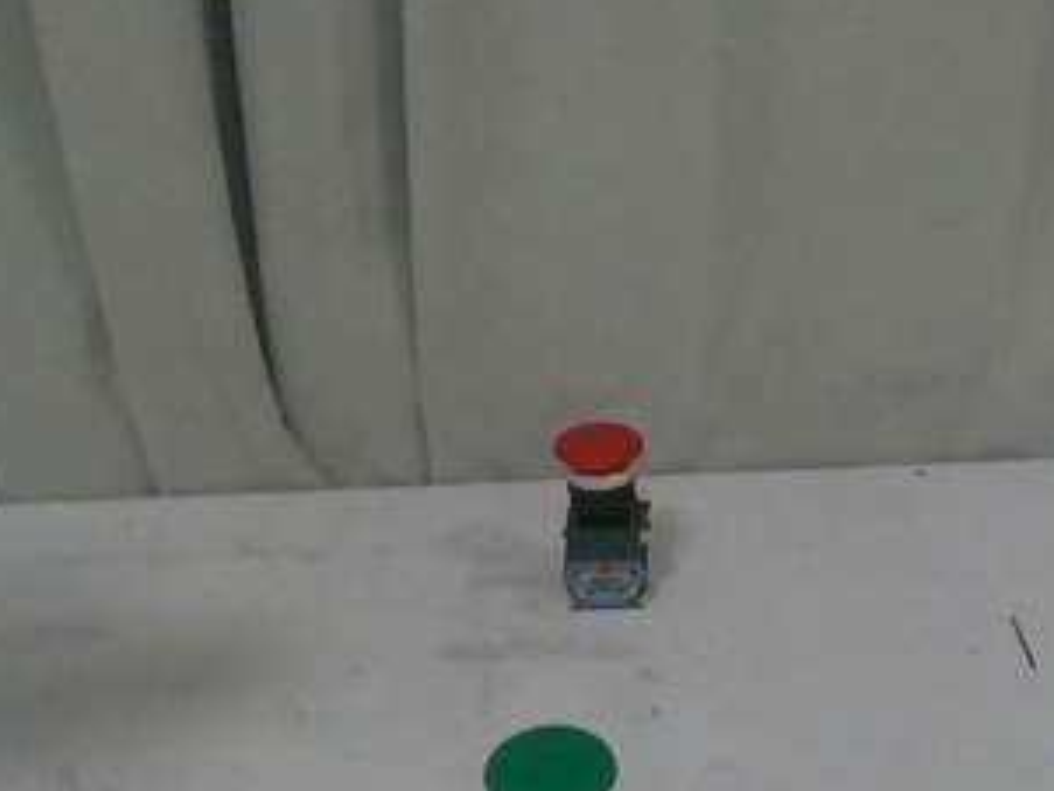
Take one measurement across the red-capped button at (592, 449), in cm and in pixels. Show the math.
Real size ≈ 3.6 cm
Edge pixels: (555, 449), (642, 449)
Size in the image = 642 - 555 = 87 px
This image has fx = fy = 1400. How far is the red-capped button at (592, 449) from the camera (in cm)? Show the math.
Distance from the camera = focal length * real size / size in the image = 1400 * 3.6 / 87 = 57.9 cm
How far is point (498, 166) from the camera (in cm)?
59.8
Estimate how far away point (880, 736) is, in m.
0.533
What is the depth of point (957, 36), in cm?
58.3
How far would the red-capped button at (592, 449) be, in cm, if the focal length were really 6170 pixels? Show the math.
Distance from the camera = focal length * real size / size in the image = 6170 * 3.6 / 87 = 255.3 cm
